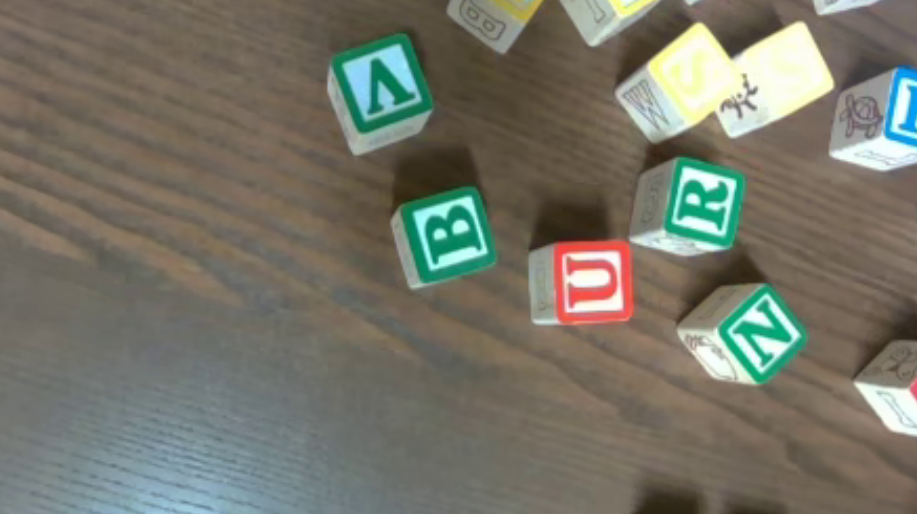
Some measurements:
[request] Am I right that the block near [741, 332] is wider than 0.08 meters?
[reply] No.
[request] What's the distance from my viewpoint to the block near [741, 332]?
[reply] Depth: 26.1 centimeters.
